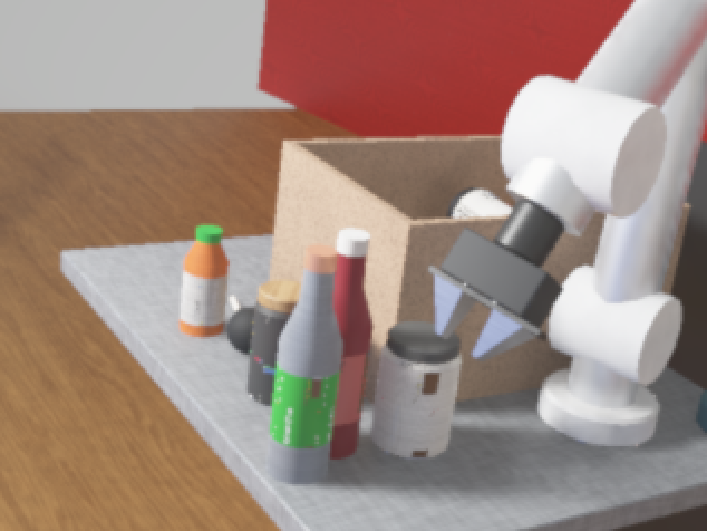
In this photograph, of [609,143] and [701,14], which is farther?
[701,14]

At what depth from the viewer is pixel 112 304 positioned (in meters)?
1.534

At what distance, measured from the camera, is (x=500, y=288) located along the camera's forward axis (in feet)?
3.441

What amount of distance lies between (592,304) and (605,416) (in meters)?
0.123

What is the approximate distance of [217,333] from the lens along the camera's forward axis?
1.483 meters

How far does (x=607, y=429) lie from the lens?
4.319ft

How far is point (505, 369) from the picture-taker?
4.629 feet

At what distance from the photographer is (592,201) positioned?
1.048m

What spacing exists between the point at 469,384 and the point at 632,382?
184mm

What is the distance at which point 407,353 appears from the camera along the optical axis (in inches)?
47.88

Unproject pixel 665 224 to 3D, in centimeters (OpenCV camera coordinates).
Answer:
(32.9, -4.4, 127.7)

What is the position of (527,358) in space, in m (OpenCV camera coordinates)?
(0.203, 0.108, 1.422)

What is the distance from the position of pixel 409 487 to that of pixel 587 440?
0.235m

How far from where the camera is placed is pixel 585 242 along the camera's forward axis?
4.587ft

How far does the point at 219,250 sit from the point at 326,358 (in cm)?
35.0
